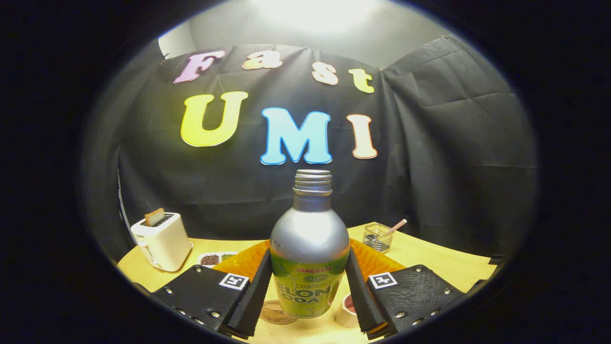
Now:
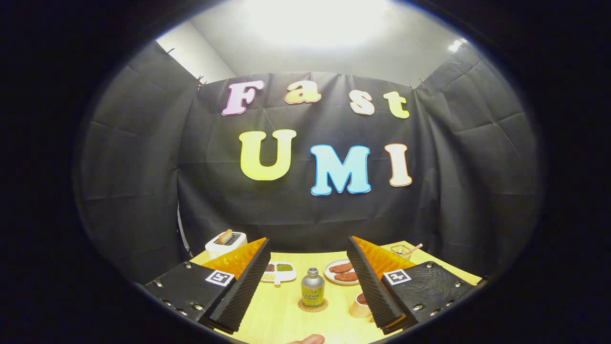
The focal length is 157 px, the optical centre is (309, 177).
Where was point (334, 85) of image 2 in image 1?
[298, 56]
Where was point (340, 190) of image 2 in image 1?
[295, 159]
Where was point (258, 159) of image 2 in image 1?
[201, 123]
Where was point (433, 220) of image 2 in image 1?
[403, 198]
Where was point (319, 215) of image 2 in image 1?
[270, 190]
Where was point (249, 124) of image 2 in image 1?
[199, 90]
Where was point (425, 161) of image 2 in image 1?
[391, 136]
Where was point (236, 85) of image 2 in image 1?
[196, 56]
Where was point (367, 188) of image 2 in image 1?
[328, 158]
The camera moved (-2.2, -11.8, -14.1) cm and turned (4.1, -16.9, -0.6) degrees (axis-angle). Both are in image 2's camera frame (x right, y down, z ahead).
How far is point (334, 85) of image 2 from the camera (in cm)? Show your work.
Same point in image 1: (298, 56)
Lens distortion: too large to triangulate
Depth ~ 91.1 cm
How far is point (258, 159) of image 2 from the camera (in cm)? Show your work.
Same point in image 1: (201, 123)
Lens distortion: too large to triangulate
Depth ~ 78.6 cm
